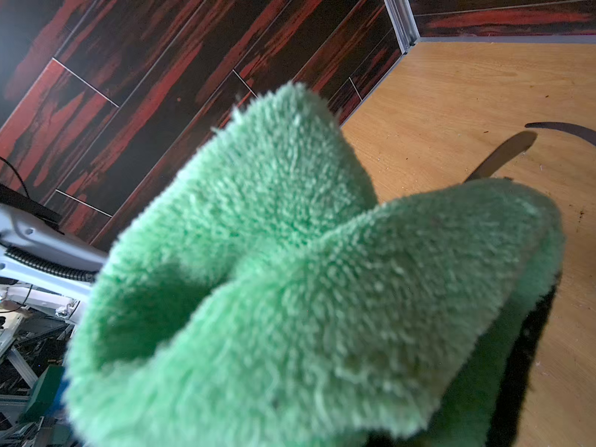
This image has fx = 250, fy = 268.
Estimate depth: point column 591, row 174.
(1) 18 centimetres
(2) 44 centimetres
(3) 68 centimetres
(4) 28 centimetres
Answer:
(4) 28 centimetres
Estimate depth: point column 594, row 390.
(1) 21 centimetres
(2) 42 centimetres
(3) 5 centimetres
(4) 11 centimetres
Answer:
(1) 21 centimetres
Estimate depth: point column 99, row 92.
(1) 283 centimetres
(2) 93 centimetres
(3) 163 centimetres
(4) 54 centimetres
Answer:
(4) 54 centimetres
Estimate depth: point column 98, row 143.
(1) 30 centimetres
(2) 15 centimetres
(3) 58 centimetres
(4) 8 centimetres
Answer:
(3) 58 centimetres
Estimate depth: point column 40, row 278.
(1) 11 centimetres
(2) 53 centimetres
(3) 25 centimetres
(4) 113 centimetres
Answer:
(3) 25 centimetres
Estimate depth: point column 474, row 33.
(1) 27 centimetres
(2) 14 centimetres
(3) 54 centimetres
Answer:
(3) 54 centimetres
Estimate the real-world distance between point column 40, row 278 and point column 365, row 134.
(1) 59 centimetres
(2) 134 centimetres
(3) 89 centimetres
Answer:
(1) 59 centimetres
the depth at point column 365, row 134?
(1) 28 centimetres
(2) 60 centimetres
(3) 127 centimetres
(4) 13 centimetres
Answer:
(2) 60 centimetres
